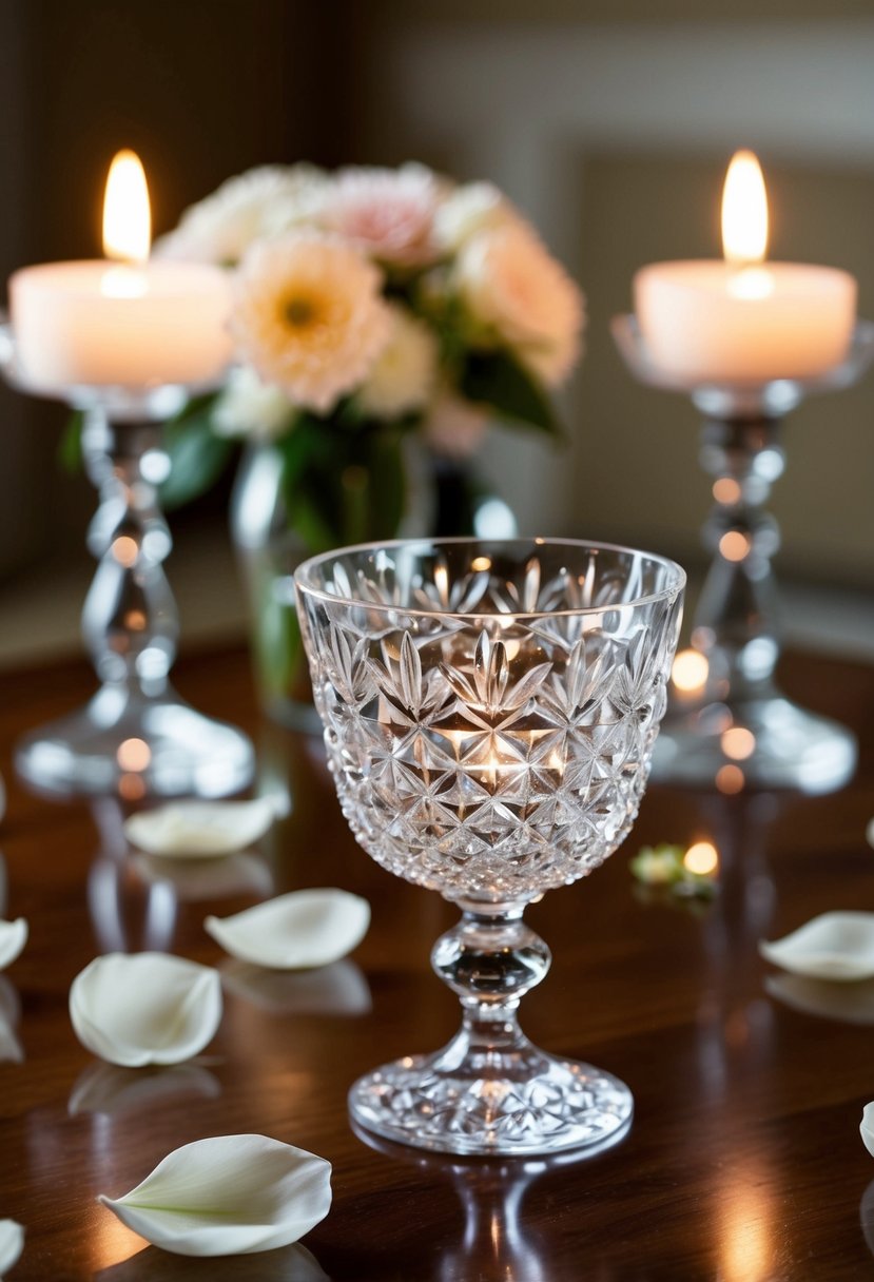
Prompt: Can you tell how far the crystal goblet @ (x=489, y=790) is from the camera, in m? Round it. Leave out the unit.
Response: 0.65

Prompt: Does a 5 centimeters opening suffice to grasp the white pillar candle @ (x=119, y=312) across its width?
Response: No.

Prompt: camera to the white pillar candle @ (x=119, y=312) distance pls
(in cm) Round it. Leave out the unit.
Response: 90

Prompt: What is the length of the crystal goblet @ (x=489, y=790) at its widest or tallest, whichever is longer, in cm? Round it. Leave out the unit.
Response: 14

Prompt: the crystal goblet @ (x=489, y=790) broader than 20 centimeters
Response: No.

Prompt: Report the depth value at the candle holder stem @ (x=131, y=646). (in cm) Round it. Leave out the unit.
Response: 94

